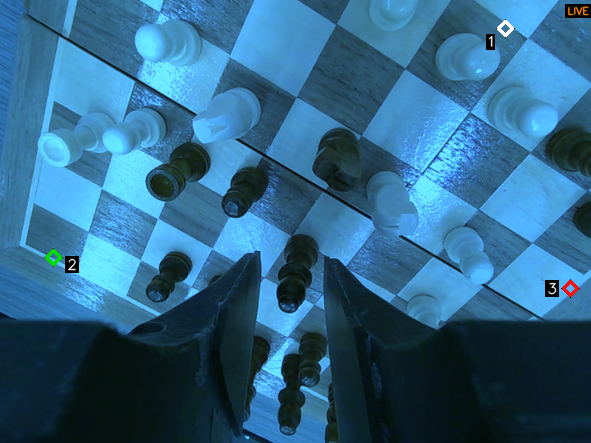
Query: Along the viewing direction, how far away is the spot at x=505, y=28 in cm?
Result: 12.5 cm
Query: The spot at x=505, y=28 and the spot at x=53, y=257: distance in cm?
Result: 24.0 cm
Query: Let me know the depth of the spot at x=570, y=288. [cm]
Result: 16.8 cm
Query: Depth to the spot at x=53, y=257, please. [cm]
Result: 20.1 cm
